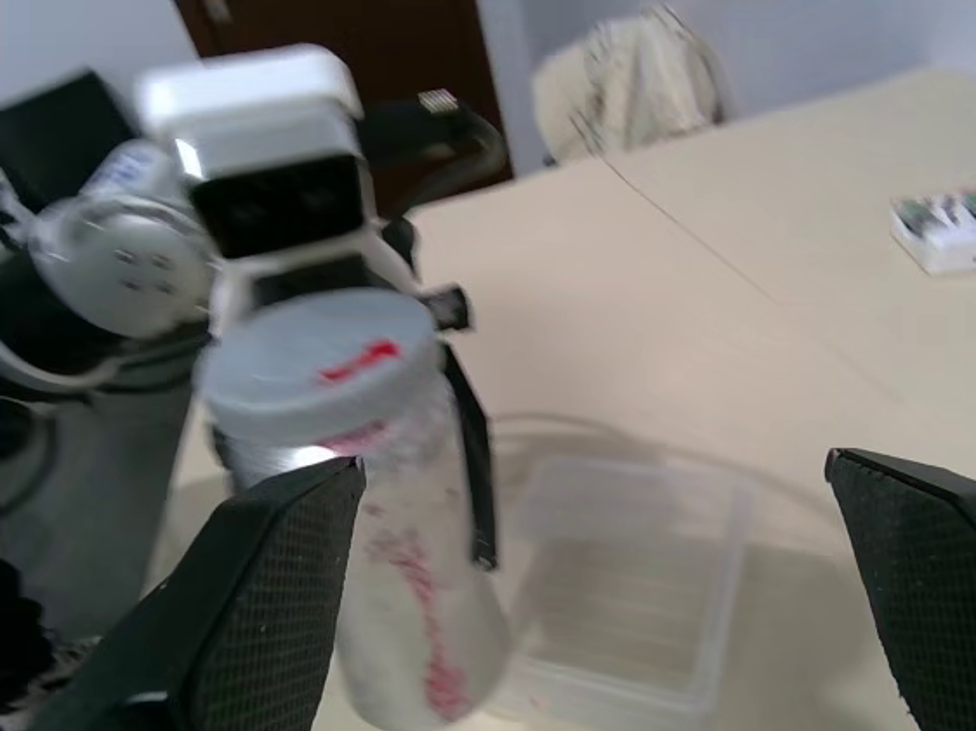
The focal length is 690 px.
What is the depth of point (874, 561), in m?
0.090
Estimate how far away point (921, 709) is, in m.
0.079
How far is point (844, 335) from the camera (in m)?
0.404
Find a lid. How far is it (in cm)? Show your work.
Position in the image: (322, 365)
Edges: (204, 399), (434, 332)
Span in pixels = √((434 - 204)² + (399 - 332)²) = 240 px
Real span ≈ 4.7 cm
Distance from the camera = focal length · real span / span in pixels = 690 · 4.7 / 240 = 13.5 cm
